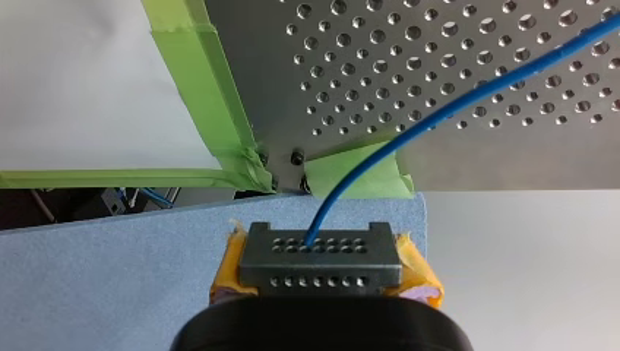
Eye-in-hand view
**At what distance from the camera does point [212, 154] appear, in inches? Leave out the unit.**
14.3

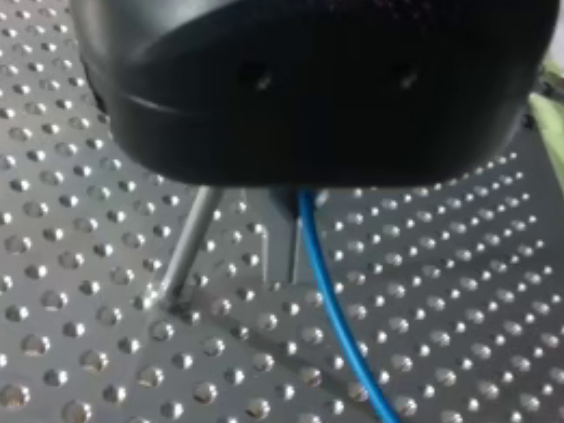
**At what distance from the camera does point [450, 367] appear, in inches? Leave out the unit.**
11.2

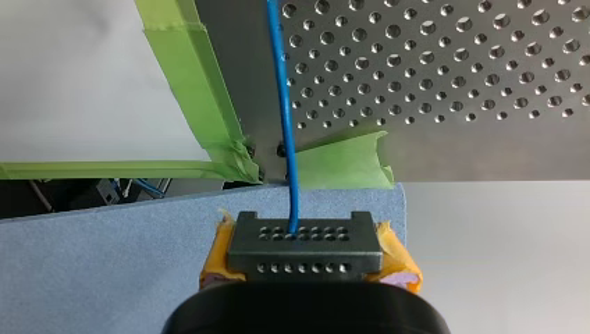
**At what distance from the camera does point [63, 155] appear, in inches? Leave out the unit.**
16.0

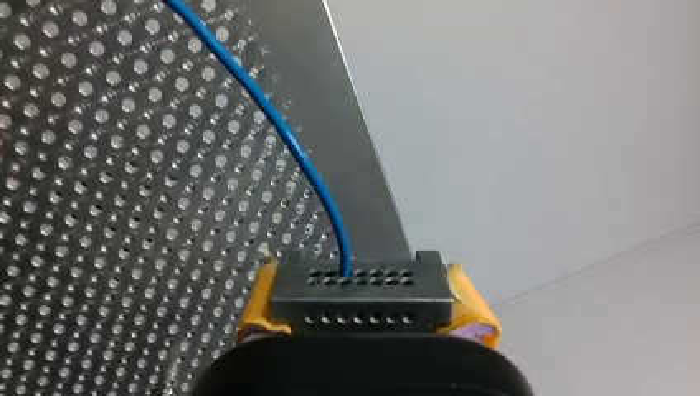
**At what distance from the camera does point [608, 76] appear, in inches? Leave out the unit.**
43.1

